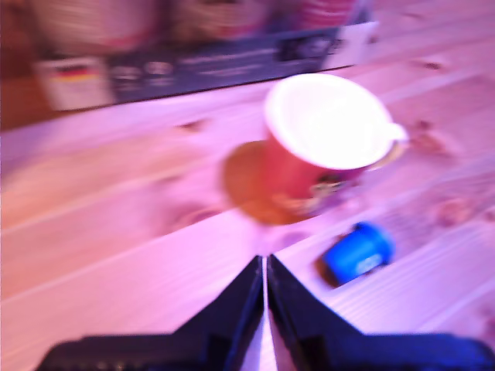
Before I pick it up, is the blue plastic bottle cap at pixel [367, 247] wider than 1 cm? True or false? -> True.
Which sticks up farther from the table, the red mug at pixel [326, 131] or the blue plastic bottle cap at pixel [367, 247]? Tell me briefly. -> The red mug is taller.
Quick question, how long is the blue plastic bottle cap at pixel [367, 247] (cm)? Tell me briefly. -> Estimated 4.9 cm.
